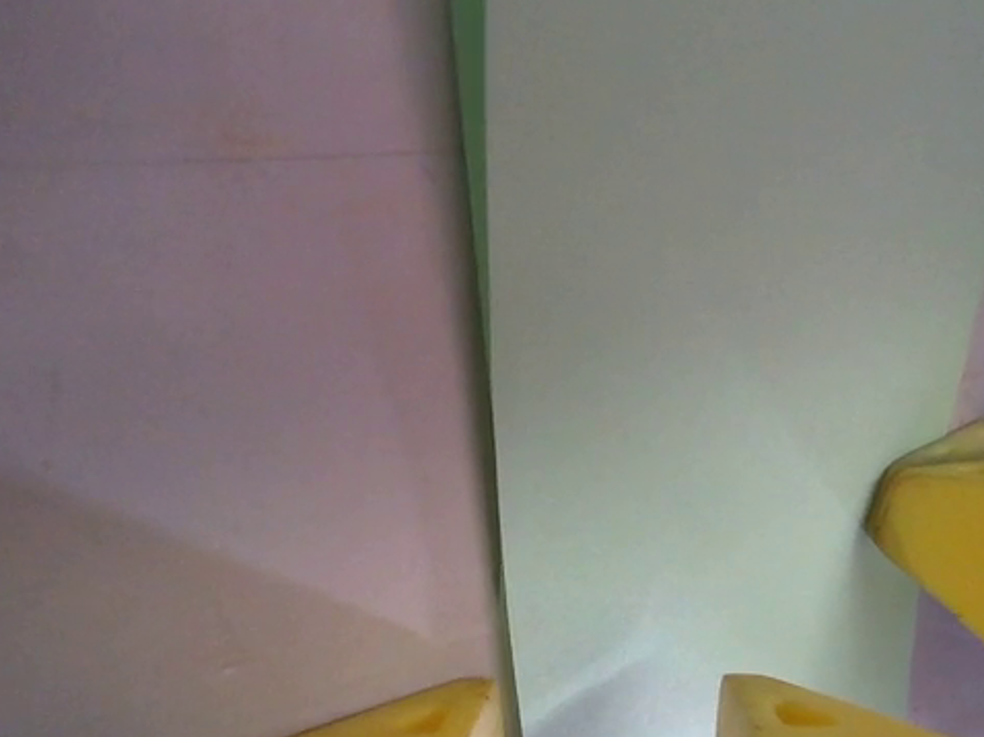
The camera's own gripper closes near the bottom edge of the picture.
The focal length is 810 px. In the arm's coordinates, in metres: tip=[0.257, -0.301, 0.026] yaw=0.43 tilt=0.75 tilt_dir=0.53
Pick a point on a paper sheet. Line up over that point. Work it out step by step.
Paper sheet: pixel (756, 122)
Going straight down, the gripper lands at: (565, 682)
Error right in the image ≈ 0.029 m
Error up in the image ≈ 0.064 m
Image right, in the arm's axes = (cos(yaw), sin(yaw)) = (cos(0.43), sin(0.43)) = (0.909, 0.417)
Image up, in the arm's axes = (-sin(yaw), cos(yaw)) = (-0.417, 0.909)
Move = error right × image right + error up × image up = 0.029 × (0.909, 0.417) + 0.064 × (-0.417, 0.909) = (0.000, 0.070) m
Goal = tip + move = (0.257, -0.301) + (0.000, 0.070) = (0.257, -0.231) m
Length of the move = √(0.000² + 0.070²) = 0.070 m
Lined up to begin with (within 0.02 m)? 0.070 ≥ 0.02, so no
